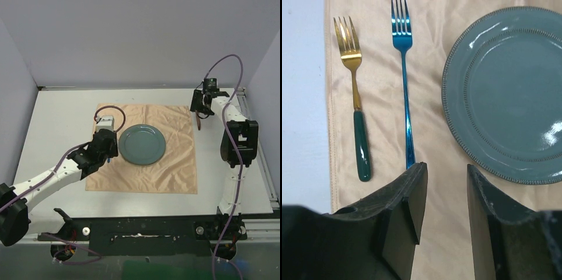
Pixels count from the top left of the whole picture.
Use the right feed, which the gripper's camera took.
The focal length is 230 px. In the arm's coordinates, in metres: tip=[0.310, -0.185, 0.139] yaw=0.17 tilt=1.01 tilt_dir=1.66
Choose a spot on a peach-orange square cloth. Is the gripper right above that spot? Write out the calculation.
Peach-orange square cloth: at (428, 87)
Where the gripper would land: (439, 167)
Offset right in the image ≈ -0.015 m
Offset up in the image ≈ 0.096 m
Image right, in the arm's axes = (cos(yaw), sin(yaw)) = (cos(0.17), sin(0.17)) = (0.986, 0.169)
Image up, in the arm's axes = (-sin(yaw), cos(yaw)) = (-0.169, 0.986)
Move = offset right × image right + offset up × image up = -0.015 × (0.986, 0.169) + 0.096 × (-0.169, 0.986) = (-0.031, 0.092) m
Target = tip + move = (0.310, -0.185) + (-0.031, 0.092) = (0.279, -0.093) m
Length of the move = √((-0.031)² + 0.092²) = 0.097 m
Lined up (within 0.02 m)? 0.097 ≥ 0.02, so no
